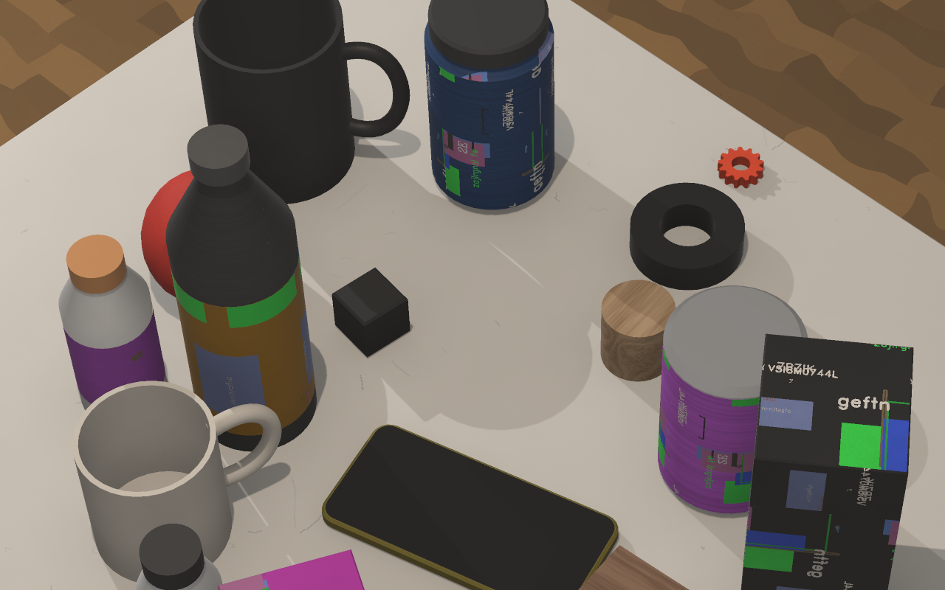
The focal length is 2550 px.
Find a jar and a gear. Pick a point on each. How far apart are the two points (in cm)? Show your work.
Jar: at (490, 99), depth ≈ 142.5 cm
Gear: at (740, 160), depth ≈ 151.9 cm
Offset in the image plane ≈ 15.3 cm
Depth offset = 151.9 - 142.5 = 9.4 cm
Straight-line distance = √(offset in the image plane² + depth offset²) = √(15.3² + 9.4²) = 18.0 cm
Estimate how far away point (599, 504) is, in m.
1.368
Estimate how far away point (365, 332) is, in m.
1.418
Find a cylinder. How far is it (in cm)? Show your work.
Pixel: (635, 329)
Edge pixels: (623, 378), (643, 280)
Size in the image = √((643 - 623)² + (378 - 280)²) = 100 px
Real size ≈ 5.6 cm
Distance from the camera = focal length × real size / size in the image = 2550 × 5.6 / 100 = 142.8 cm
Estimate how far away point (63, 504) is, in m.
1.378
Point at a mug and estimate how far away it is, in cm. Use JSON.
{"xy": [292, 99], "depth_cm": 144.7}
